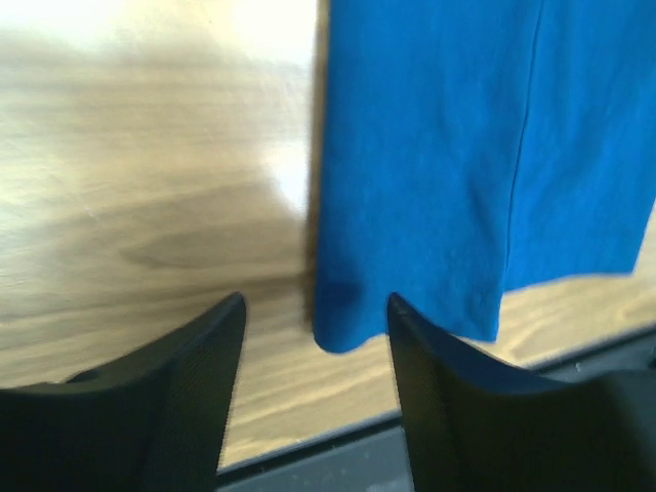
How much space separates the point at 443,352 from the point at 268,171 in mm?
86

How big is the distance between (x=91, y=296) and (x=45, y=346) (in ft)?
0.07

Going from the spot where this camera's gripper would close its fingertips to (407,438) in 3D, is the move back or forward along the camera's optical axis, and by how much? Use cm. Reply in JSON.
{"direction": "back", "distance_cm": 4.0}

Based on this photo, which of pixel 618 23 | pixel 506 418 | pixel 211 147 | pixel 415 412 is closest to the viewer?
pixel 506 418

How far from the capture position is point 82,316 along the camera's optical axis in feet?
0.43

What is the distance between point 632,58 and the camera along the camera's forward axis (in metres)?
0.18

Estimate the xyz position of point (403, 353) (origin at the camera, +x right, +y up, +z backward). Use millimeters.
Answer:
(21, -29, -113)

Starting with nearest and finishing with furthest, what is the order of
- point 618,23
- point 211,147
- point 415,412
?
point 415,412
point 211,147
point 618,23

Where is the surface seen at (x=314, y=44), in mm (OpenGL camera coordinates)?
(-5, 68, -131)

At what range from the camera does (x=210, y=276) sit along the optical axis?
0.479 feet

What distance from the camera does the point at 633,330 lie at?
0.975ft

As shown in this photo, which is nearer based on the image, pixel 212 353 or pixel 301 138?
pixel 212 353

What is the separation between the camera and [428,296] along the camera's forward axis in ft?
0.60

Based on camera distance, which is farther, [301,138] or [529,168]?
[529,168]

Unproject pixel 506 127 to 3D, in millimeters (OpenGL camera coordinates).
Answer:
(74, 51, -166)

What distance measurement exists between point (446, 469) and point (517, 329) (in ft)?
0.61

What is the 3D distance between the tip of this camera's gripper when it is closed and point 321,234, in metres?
0.03

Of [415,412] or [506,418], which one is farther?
[415,412]

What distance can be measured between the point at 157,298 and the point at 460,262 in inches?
4.99

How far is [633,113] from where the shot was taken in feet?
0.64

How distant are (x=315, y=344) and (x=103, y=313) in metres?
0.09

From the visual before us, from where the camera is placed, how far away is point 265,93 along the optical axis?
0.427ft

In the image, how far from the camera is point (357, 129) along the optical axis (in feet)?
0.46

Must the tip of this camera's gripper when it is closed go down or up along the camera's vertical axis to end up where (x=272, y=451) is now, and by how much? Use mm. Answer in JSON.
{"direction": "down", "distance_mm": 78}

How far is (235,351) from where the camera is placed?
0.425 feet

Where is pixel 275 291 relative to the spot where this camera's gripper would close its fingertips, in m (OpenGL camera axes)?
(-0.016, 0.003, -0.010)

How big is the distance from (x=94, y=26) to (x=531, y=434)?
5.24 inches
